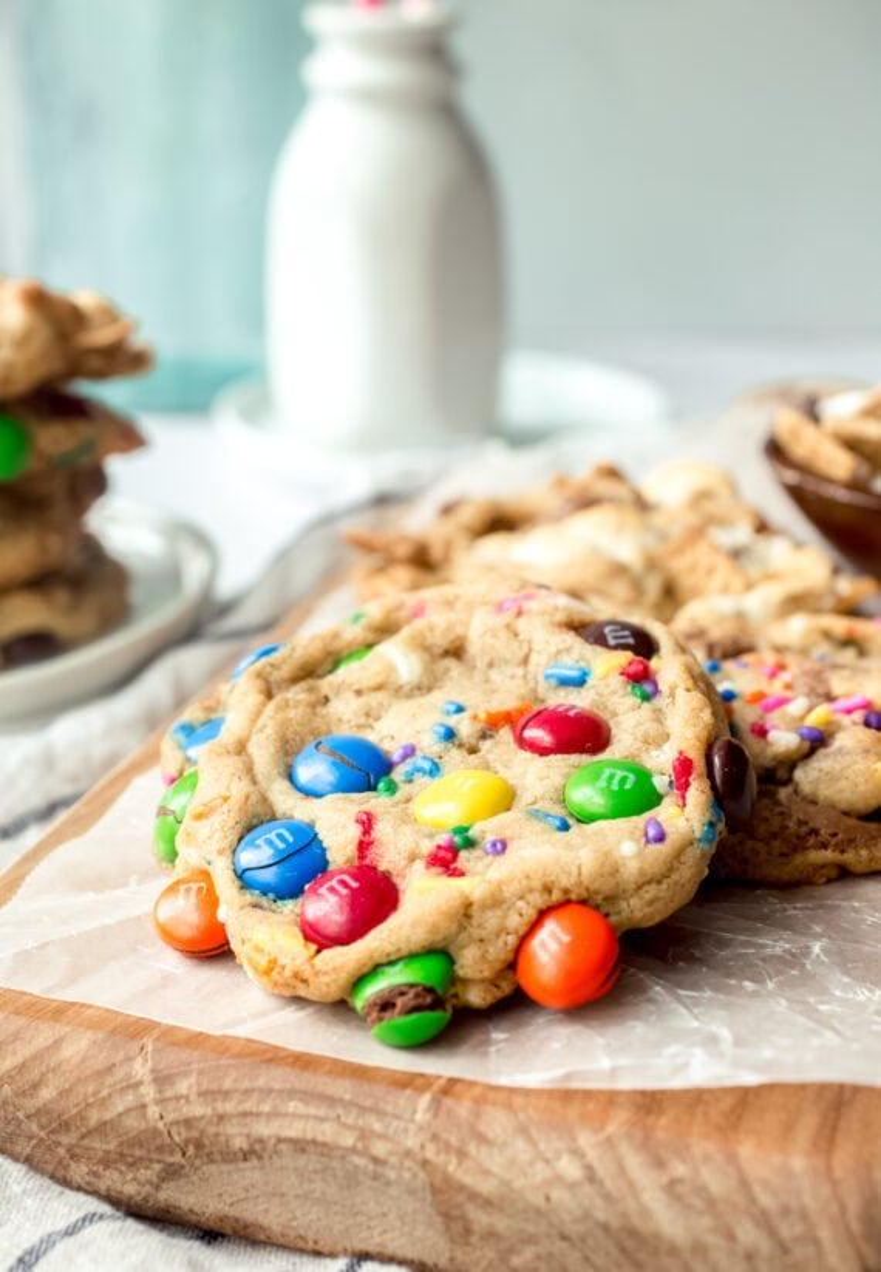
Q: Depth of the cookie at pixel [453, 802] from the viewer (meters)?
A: 0.311 m, roughly.
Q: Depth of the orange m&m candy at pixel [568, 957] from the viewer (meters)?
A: 0.291 m, roughly.
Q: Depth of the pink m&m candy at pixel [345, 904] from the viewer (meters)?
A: 0.297 m, roughly.
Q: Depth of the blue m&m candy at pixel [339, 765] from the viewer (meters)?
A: 0.322 m, roughly.
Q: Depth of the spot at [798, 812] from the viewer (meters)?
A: 0.336 m, roughly.
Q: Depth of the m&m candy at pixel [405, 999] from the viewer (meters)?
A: 0.290 m, roughly.
